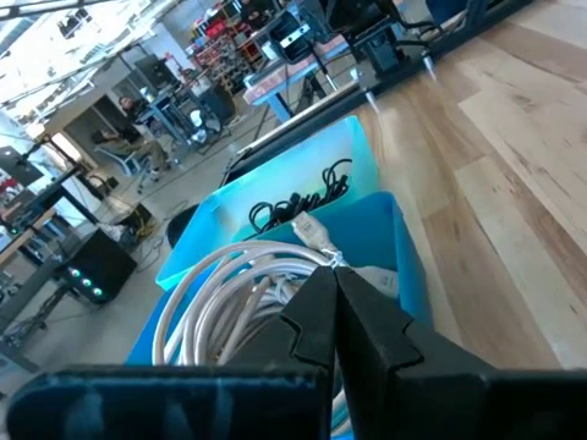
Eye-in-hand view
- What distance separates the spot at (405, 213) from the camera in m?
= 0.38
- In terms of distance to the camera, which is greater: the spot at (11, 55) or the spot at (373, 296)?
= spot at (11, 55)
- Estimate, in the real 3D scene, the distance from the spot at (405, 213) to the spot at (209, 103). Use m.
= 4.94
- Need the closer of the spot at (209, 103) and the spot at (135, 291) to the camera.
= spot at (135, 291)
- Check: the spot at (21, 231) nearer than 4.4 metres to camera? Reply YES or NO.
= YES
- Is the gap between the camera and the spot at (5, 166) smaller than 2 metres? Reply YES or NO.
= NO
